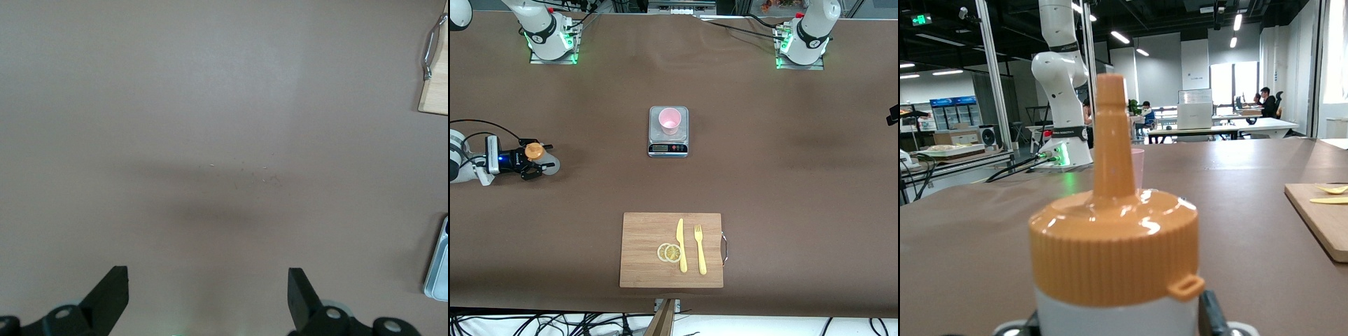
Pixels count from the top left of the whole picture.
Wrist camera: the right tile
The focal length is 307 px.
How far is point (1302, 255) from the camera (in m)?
0.386
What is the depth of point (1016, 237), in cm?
50.3
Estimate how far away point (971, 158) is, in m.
1.763
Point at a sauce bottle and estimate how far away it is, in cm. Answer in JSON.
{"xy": [1114, 269], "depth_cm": 8.7}
